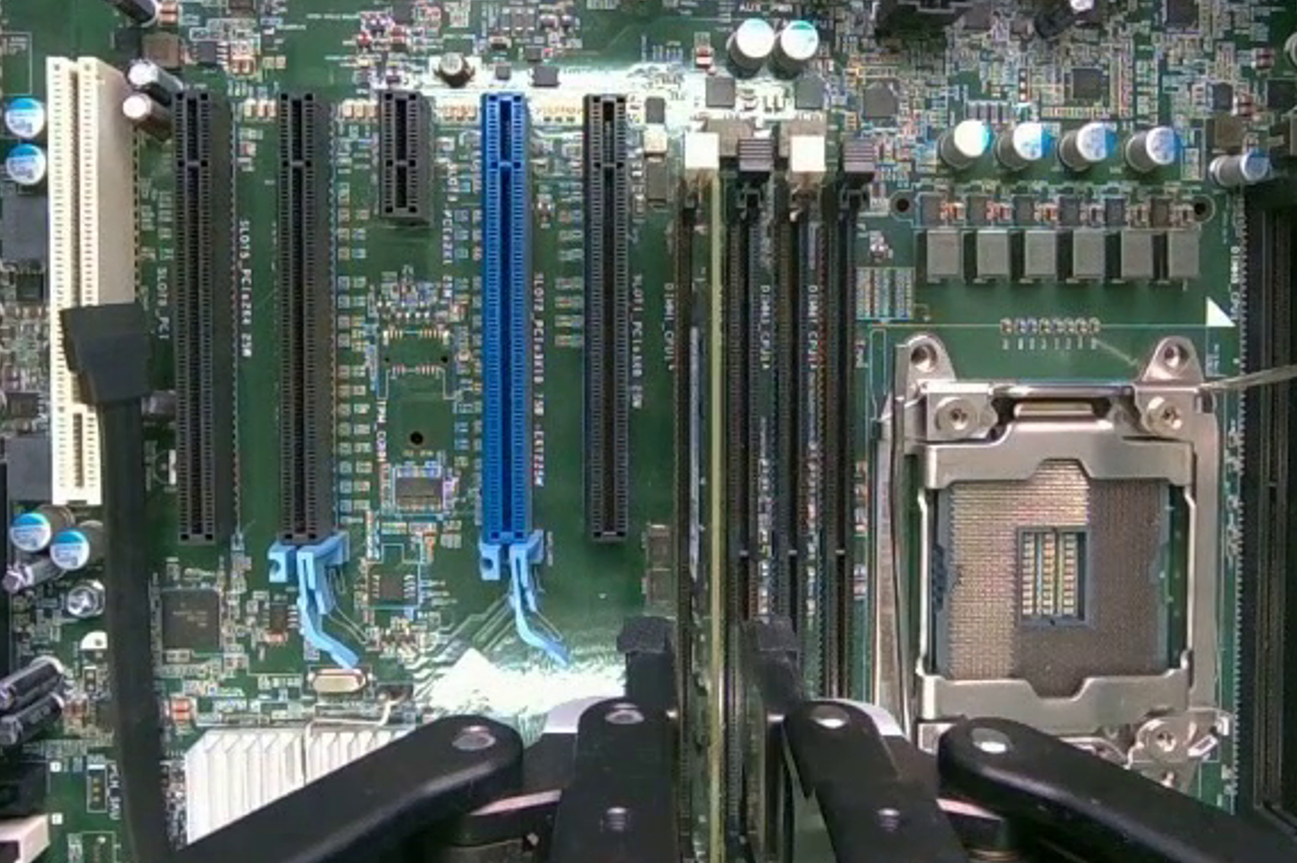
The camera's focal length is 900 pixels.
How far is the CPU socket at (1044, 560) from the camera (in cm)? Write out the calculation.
Real size ≈ 7.5 cm
Edge pixels: (884, 560), (1218, 560)
Size in pixels = 1218 - 884 = 334 px
Depth = focal length × real size / size in pixels = 900 × 7.5 / 334 = 20.2 cm
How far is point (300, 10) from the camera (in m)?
0.185
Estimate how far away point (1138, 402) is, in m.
0.190
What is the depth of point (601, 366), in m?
0.186
